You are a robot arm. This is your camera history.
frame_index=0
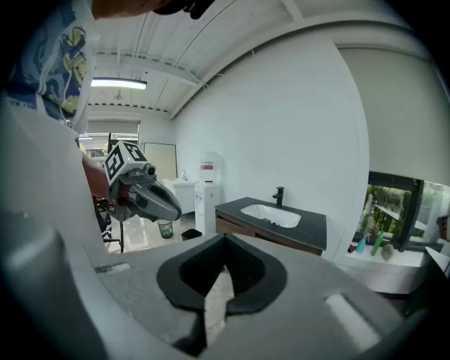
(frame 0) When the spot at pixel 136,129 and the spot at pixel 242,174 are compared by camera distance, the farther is the spot at pixel 136,129.
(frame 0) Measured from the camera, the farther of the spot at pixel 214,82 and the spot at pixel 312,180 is the spot at pixel 214,82.
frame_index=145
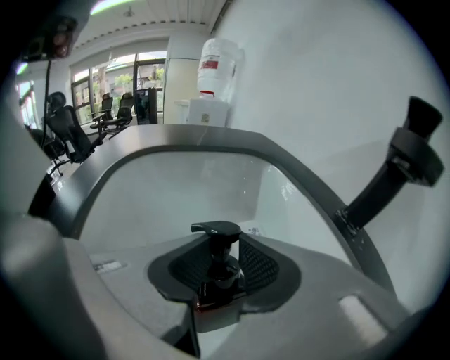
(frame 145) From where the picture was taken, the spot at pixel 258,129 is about 0.43 meters away.
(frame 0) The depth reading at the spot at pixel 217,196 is 1.48 meters.
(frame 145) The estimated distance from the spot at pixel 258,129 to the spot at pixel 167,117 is 2.75 meters.
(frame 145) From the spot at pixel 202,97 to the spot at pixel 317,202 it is 0.83 meters.
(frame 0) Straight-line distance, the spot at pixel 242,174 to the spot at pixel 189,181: 1.29 meters.
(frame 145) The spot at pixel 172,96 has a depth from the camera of 1.99 meters.
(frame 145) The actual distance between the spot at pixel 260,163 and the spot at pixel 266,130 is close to 0.23 meters.
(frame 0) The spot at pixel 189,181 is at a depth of 2.13 meters.
